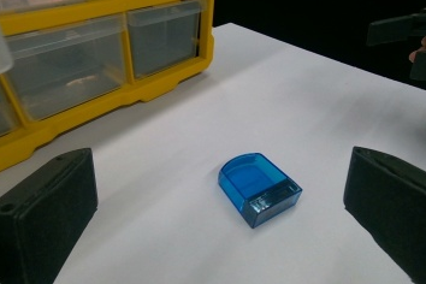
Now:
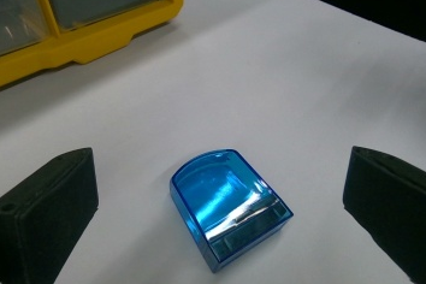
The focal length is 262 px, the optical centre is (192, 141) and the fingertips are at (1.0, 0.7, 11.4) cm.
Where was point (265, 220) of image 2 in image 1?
[284, 193]
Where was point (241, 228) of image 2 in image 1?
[269, 197]
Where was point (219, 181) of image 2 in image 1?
[252, 172]
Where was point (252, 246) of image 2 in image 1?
[277, 211]
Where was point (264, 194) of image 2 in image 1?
[282, 178]
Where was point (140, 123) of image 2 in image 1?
[190, 140]
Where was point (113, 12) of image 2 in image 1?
[166, 66]
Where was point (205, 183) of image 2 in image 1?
[243, 173]
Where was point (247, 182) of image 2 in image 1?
[270, 172]
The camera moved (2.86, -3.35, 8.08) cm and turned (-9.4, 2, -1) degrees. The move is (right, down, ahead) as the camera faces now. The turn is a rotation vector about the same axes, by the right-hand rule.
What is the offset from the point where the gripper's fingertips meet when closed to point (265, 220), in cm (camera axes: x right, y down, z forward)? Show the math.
Same point in image 1: (284, 193)
Lens distortion: small
Without the rotation = (284, 193) rotated by (9.4, -2, 1) degrees = (272, 150)
Parallax in y = 150 - 220 = -70 px
Pixels from centre = 150 - 141 = 9 px
Depth = (focal length * move down - pixels from centre * move ahead) / parallax = (262 * (-3.35) - 9 * 8.08) / (-70) = (-877.7 - 72.72) / (-70) = -950.42 / (-70) = 13.6 cm
Right of the camera = (x - centre x) * depth / focal length = (265 - 192) * 13.6 / 262 = 3.8 cm
Down from the camera = (y - centre y) * depth / focal length = (220 - 141) * 13.6 / 262 = 4.1 cm
From the fingertips = (right, down, depth) - fingertips = (3.8, 4.1, 13.6) - (1.0, 0.7, 11.4) = (2.8, 3.4, 2.2) cm
Would closing now pinch that exact spot? no
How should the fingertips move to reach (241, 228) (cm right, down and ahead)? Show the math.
Same point in image 1: (269, 197)
Lens distortion: small
Without the rotation = (269, 197) rotated by (9.4, -2, 1) degrees = (257, 154)
Parallax in y = 154 - 228 = -74 px
Pixels from centre = 154 - 141 = 13 px
Depth = (focal length * move down - pixels from centre * move ahead) / parallax = (262 * (-3.35) - 13 * 8.08) / (-74) = (-877.7 - 105.04) / (-74) = -982.74 / (-74) = 13.3 cm
Right of the camera = (x - centre x) * depth / focal length = (241 - 192) * 13.3 / 262 = 2.5 cm
Down from the camera = (y - centre y) * depth / focal length = (228 - 141) * 13.3 / 262 = 4.4 cm
From the fingertips = (right, down, depth) - fingertips = (2.5, 4.4, 13.3) - (1.0, 0.7, 11.4) = (1.5, 3.7, 1.9) cm
Would closing now pinch that exact spot? no
